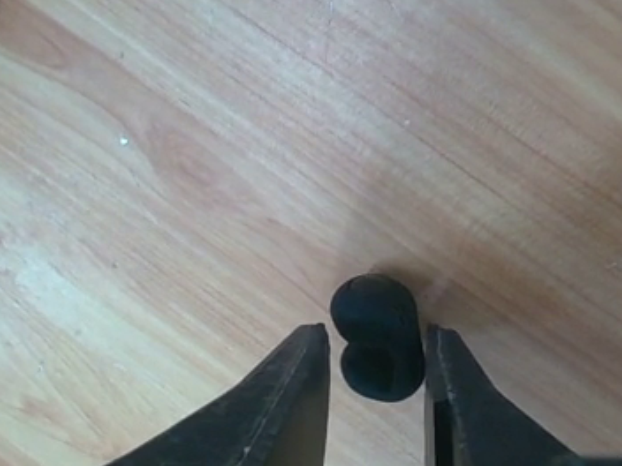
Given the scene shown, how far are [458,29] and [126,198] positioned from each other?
87mm

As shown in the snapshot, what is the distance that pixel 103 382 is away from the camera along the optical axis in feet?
0.683

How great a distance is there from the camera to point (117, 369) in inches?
8.00

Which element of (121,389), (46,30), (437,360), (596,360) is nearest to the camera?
(437,360)

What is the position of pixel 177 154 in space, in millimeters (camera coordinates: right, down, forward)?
(-28, -17, 167)

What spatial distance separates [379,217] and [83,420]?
0.382 feet

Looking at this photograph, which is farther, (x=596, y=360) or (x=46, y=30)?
(x=46, y=30)

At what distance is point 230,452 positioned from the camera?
3.33 inches

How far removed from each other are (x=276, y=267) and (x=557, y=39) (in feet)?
0.251

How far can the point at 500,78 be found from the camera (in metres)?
0.129

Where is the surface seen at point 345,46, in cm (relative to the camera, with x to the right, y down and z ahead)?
(0.7, -3.4, 14.0)

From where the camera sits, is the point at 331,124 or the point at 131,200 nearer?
the point at 331,124

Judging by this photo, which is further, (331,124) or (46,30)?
(46,30)

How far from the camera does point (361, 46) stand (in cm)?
13.8

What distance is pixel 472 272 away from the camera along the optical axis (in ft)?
0.477

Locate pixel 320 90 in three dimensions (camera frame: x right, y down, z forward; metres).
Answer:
(0.002, -0.027, 0.145)

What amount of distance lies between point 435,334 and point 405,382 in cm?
1.9

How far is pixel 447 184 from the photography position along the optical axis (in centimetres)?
14.1

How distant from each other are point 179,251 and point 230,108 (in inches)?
1.52

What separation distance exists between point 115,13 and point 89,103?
2.2 centimetres

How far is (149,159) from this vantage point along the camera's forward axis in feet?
0.560

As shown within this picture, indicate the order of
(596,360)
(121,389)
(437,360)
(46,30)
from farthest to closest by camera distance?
1. (121,389)
2. (46,30)
3. (596,360)
4. (437,360)

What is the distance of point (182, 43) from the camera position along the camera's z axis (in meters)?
0.155
